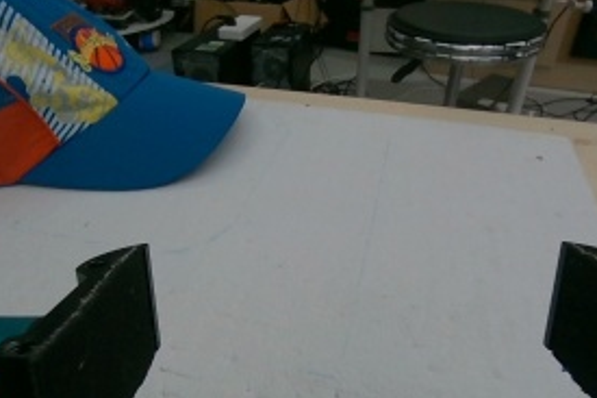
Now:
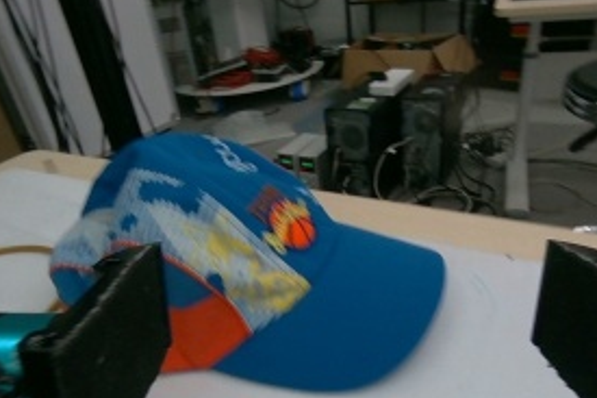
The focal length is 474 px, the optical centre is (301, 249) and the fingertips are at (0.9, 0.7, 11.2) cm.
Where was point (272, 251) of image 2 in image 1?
[77, 67]
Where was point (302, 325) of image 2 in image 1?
[109, 134]
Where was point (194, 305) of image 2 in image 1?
out of view
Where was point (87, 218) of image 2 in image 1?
out of view
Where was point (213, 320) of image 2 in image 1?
[18, 128]
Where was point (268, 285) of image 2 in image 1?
[74, 96]
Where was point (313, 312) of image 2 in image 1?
[120, 126]
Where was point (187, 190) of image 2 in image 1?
out of view
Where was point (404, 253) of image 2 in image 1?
[209, 90]
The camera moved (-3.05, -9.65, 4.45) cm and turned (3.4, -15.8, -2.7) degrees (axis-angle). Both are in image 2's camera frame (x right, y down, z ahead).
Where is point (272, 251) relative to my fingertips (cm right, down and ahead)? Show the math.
Same point in image 1: (77, 67)
Lens distortion: small
Corrected for the turn = (77, 67) rotated by (-3.4, 15.8, 2.7) degrees = (232, 105)
Parallax in y = 105 - 251 = -146 px
Pixels from centre = 105 - 249 = -144 px
Depth = (focal length * move down - pixels from centre * move ahead) / parallax = (474 * (-9.65) - (-144) * 4.45) / (-146) = (-4574.1 - (-640.8)) / (-146) = -3933.3 / (-146) = 26.9 cm
Right of the camera = (x - centre x) * depth / focal length = (272 - 301) * 26.9 / 474 = -1.6 cm
Down from the camera = (y - centre y) * depth / focal length = (251 - 249) * 26.9 / 474 = 0.1 cm
From the fingertips = (right, down, depth) - fingertips = (-1.6, 0.1, 26.9) - (0.9, 0.7, 11.2) = (-2.5, -0.6, 15.7) cm
Is that point where the fingertips would close? no
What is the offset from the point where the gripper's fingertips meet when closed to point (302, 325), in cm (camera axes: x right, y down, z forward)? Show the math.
Same point in image 1: (109, 134)
Lens distortion: small
Corrected for the turn = (109, 134) rotated by (-3.4, 15.8, 2.7) degrees = (255, 165)
Parallax in y = 165 - 325 = -160 px
Pixels from centre = 165 - 249 = -84 px
Depth = (focal length * move down - pixels from centre * move ahead) / parallax = (474 * (-9.65) - (-84) * 4.45) / (-160) = (-4574.1 - (-373.8)) / (-160) = -4200.3 / (-160) = 26.3 cm
Right of the camera = (x - centre x) * depth / focal length = (302 - 301) * 26.3 / 474 = 0.1 cm
Down from the camera = (y - centre y) * depth / focal length = (325 - 249) * 26.3 / 474 = 4.2 cm
From the fingertips = (right, down, depth) - fingertips = (0.1, 4.2, 26.3) - (0.9, 0.7, 11.2) = (-0.8, 3.5, 15.1) cm
Is that point where the fingertips would close? no
